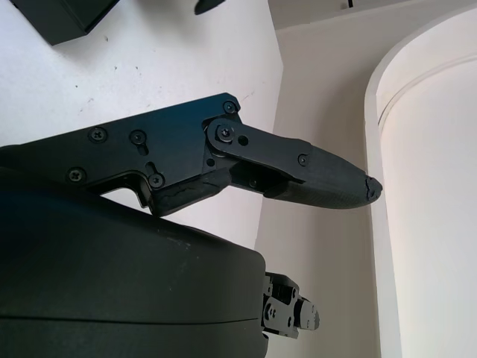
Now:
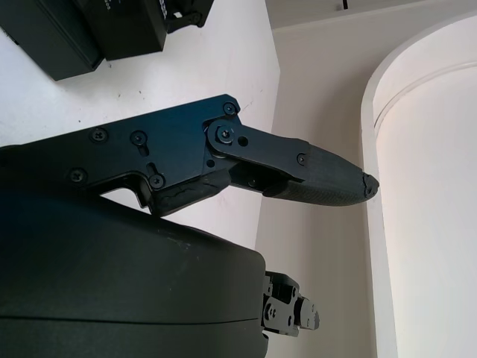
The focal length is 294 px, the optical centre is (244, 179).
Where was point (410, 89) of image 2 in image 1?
[414, 84]
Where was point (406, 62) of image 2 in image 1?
[409, 57]
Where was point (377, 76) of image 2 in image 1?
[379, 71]
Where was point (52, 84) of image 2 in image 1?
[49, 48]
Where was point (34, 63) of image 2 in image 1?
[32, 27]
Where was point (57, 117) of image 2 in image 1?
[54, 80]
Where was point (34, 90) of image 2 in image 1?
[32, 51]
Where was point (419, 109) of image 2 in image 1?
[423, 104]
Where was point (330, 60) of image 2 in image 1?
[334, 59]
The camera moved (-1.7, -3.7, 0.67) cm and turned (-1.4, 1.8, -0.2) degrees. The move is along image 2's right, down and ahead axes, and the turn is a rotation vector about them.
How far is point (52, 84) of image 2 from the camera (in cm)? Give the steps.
Match in image 1: (49, 48)
Lens distortion: small
Without the rotation = (49, 48) rotated by (1.4, -1.8, 0.2) degrees = (34, 36)
Shift in y = 36 - 84 = -48 px
Pixels from centre = 36 - 179 = -143 px
Depth = (focal length * move down - pixels from centre * move ahead) / shift = (294 * (-3.7) - (-143) * 0.67) / (-48) = (-1087.8 - (-95.81)) / (-48) = -991.99 / (-48) = 20.7 cm
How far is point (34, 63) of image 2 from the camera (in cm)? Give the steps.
Match in image 1: (32, 27)
Lens distortion: small
Without the rotation = (32, 27) rotated by (1.4, -1.8, 0.2) degrees = (15, 13)
Shift in y = 13 - 63 = -50 px
Pixels from centre = 13 - 179 = -166 px
Depth = (focal length * move down - pixels from centre * move ahead) / shift = (294 * (-3.7) - (-166) * 0.67) / (-50) = (-1087.8 - (-111.22)) / (-50) = -976.58 / (-50) = 19.5 cm
